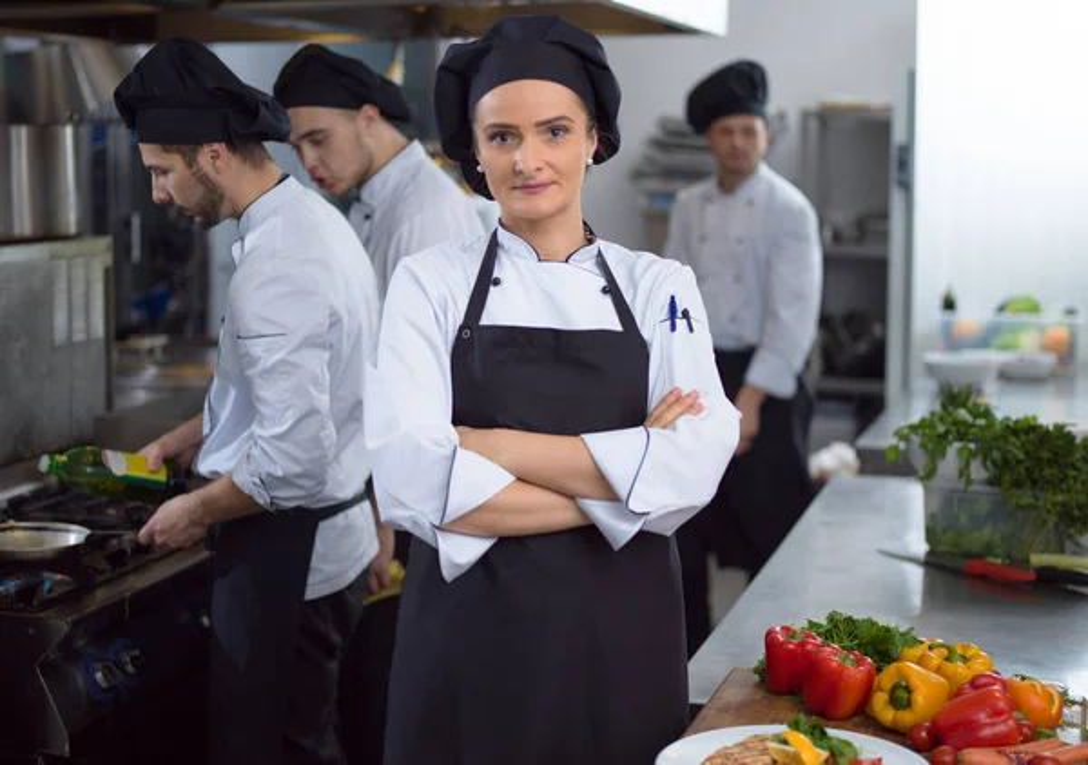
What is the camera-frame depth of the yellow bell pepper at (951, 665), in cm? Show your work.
Opposite edges: (898, 658), (993, 670)
Real size across the view ~ 12.4 cm
Apparent size = sqrt((993 - 898)**2 + (670 - 658)**2) = 96 px
Focal length ~ 1480 px
Distance = focal length * real size / apparent size = 1480 * 12.4 / 96 = 191.2 cm
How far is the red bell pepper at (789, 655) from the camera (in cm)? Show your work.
Opposite edges: (792, 625), (792, 694)
Real size across the view ~ 8.9 cm
Apparent size = 694 - 625 = 69 px
Distance = focal length * real size / apparent size = 1480 * 8.9 / 69 = 190.9 cm
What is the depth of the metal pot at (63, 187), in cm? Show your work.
Opposite edges: (66, 123), (68, 237)
Real size across the view ~ 24.2 cm
Apparent size = sqrt((68 - 66)**2 + (237 - 123)**2) = 114 px
Distance = focal length * real size / apparent size = 1480 * 24.2 / 114 = 314.2 cm
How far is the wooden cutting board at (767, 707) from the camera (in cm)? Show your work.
Opposite edges: (688, 726), (905, 738)
Real size across the view ~ 27.7 cm
Apparent size = sqrt((905 - 688)**2 + (738 - 726)**2) = 217 px
Distance = focal length * real size / apparent size = 1480 * 27.7 / 217 = 188.9 cm
